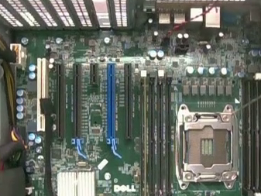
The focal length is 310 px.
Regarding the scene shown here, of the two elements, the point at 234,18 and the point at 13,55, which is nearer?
the point at 13,55

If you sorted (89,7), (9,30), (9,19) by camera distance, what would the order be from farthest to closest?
(9,30) > (9,19) > (89,7)

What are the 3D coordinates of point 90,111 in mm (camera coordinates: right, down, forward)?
(-48, 17, 372)

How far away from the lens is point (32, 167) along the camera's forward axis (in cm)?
36.3

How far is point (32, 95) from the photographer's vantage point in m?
0.373

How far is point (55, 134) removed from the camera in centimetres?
36.8

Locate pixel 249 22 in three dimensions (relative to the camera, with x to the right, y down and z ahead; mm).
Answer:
(144, -91, 375)

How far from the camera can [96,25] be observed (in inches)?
14.49

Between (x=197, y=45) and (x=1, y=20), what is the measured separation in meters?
0.227

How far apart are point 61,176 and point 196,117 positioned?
17.6 cm

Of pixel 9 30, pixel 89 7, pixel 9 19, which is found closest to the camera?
pixel 89 7

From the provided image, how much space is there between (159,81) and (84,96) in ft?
0.304

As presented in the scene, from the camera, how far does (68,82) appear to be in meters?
0.376

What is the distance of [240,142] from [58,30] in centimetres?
26.1

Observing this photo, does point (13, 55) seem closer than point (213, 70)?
Yes

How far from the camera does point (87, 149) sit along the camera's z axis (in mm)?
366

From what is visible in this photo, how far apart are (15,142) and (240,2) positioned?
0.945 feet

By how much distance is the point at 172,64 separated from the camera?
37.7 centimetres

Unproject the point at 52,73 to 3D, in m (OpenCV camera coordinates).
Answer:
(-0.094, -0.029, 0.377)

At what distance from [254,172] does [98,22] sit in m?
0.257

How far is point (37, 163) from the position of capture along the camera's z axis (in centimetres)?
36.5

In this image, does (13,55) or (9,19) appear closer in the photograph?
(13,55)

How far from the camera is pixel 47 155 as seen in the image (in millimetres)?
359
